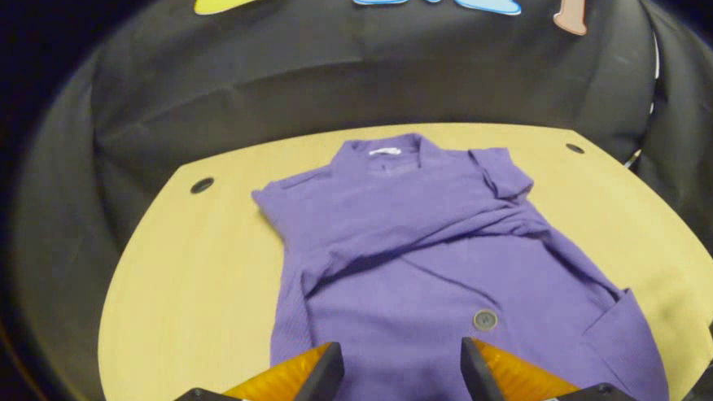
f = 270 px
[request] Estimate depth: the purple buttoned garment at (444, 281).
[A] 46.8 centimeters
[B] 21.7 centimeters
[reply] [B] 21.7 centimeters
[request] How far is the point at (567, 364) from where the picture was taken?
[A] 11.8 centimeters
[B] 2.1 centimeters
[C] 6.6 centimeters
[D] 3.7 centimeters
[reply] [A] 11.8 centimeters
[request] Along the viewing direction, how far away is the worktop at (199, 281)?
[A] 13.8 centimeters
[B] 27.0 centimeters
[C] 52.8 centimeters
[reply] [B] 27.0 centimeters
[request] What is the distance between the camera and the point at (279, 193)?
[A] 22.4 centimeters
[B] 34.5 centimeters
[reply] [B] 34.5 centimeters
